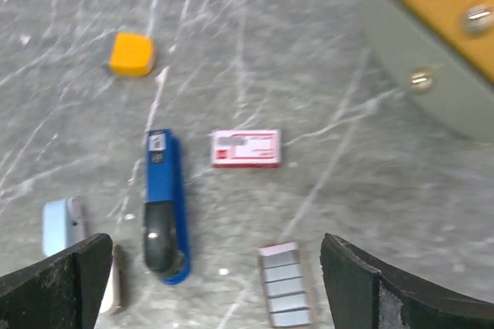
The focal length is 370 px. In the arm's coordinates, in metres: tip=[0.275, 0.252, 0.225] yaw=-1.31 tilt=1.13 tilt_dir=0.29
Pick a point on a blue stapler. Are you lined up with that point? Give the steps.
Blue stapler: pixel (166, 249)
Spot straight below the gripper: (238, 275)
Offset right in the picture ≈ -0.057 m
Offset up in the picture ≈ 0.017 m
Picture right, in the arm's axes = (cos(yaw), sin(yaw)) = (cos(-1.31), sin(-1.31)) = (0.258, -0.966)
Picture up, in the arm's axes = (-sin(yaw), cos(yaw)) = (0.966, 0.258)
Move = offset right × picture right + offset up × picture up = -0.057 × (0.258, -0.966) + 0.017 × (0.966, 0.258) = (0.002, 0.059) m
New position = tip + move = (0.275, 0.252) + (0.002, 0.059) = (0.277, 0.311) m
Distance to move = √(0.002² + 0.059²) = 0.059 m
Lined up (within 0.02 m)? 0.059 ≥ 0.02, so no
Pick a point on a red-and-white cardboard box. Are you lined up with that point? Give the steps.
Red-and-white cardboard box: pixel (245, 148)
Spot straight below the gripper: (238, 275)
Offset right in the picture ≈ 0.009 m
Offset up in the picture ≈ 0.125 m
Picture right, in the arm's axes = (cos(yaw), sin(yaw)) = (cos(-1.31), sin(-1.31)) = (0.258, -0.966)
Picture up, in the arm's axes = (-sin(yaw), cos(yaw)) = (0.966, 0.258)
Move = offset right × picture right + offset up × picture up = 0.009 × (0.258, -0.966) + 0.125 × (0.966, 0.258) = (0.123, 0.024) m
New position = tip + move = (0.275, 0.252) + (0.123, 0.024) = (0.398, 0.276) m
Distance to move = √(0.123² + 0.024²) = 0.125 m
Lined up (within 0.02 m)? 0.125 ≥ 0.02, so no
